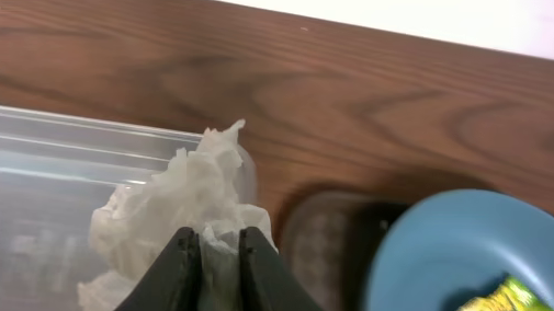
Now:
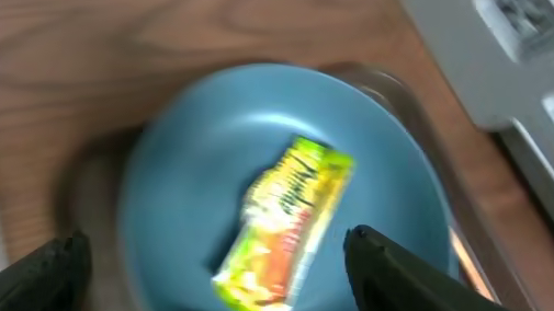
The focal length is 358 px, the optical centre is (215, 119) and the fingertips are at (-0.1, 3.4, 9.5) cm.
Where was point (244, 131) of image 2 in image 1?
[468, 250]
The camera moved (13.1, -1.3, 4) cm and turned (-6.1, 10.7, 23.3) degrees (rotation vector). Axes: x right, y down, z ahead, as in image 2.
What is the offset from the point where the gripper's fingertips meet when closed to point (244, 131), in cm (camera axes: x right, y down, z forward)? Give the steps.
In image 1: (468, 250)
Lens distortion: small
Without the rotation = (468, 250) rotated by (6.1, -10.7, -23.3) degrees = (396, 114)
Parallax in x = 396 - 244 = 152 px
Pixels from centre = 396 - 215 = 181 px
Depth = (focal length * move right - pixels from centre * move ahead) / parallax = (358 * 13.1 - 181 * 4) / 152 = (4689.8 - 724) / 152 = 3965.8 / 152 = 26.1 cm
Right of the camera = (x - centre x) * depth / focal length = (244 - 215) * 26.1 / 358 = 2.1 cm
Down from the camera = (y - centre y) * depth / focal length = (131 - 119) * 26.1 / 358 = 0.9 cm
Offset = (right, down, depth) - fingertips = (2.1, 0.9, 26.1) - (-0.1, 3.4, 9.5) = (2.2, -2.5, 16.6) cm
If I closed now, would that point be between the fingertips? no
